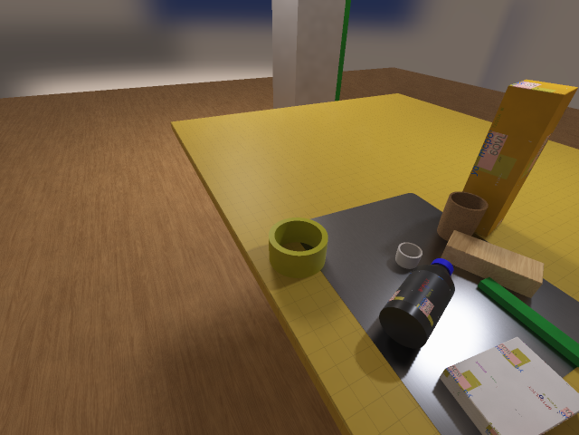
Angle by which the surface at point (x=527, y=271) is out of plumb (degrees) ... 89
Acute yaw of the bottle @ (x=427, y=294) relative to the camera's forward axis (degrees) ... 42
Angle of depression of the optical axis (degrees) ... 36
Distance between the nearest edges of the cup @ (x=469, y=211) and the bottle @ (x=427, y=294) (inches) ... 4
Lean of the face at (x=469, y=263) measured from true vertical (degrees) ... 0
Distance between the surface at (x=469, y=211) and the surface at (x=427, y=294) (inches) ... 8
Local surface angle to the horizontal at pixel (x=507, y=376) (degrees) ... 0
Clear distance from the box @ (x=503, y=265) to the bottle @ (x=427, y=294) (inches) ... 2
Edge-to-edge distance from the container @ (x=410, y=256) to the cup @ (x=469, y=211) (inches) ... 3
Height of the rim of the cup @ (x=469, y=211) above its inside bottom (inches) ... 3
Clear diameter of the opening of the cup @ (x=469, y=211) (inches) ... 2
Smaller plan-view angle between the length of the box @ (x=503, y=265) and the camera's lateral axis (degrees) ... 38
